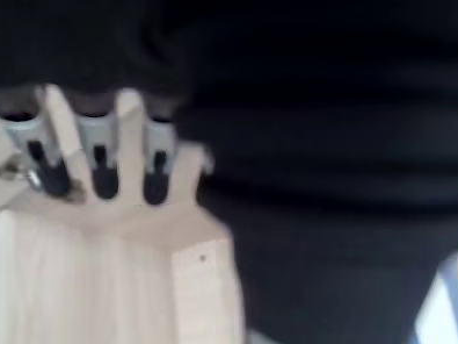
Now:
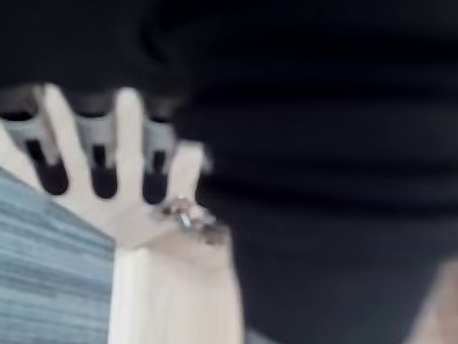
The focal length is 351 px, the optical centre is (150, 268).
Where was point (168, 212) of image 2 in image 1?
[15, 169]
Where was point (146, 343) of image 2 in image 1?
[15, 309]
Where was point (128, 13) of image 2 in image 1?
on the gripper
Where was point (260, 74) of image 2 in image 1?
on the gripper
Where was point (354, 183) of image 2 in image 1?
on the gripper
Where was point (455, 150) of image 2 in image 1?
on the gripper
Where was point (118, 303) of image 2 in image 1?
out of view
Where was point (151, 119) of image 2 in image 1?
on the gripper
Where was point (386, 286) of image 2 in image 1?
on the gripper
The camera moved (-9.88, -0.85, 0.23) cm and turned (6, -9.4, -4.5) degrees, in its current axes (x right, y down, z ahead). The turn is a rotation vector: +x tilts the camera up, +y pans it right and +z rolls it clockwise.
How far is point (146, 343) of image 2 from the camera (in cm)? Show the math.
In image 1: (15, 309)
Lens distortion: small
With the camera's turn undone = (15, 309) rotated by (-6, 9.4, 4.5) degrees = (72, 336)
Parallax in x = 72 − 146 = -74 px
Pixels from centre = 72 − 150 = -78 px
Depth = (focal length × move right − pixels from centre × move ahead) / parallax = (351 × (-9.88) − (-78) × 0.23) / (-74) = (-3467.88 − (-17.94)) / (-74) = -3449.94 / (-74) = 46.6 cm
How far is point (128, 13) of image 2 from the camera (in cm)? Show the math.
In image 1: it moves with the camera, so can't triangulate
Depth ≈ 4.8 cm
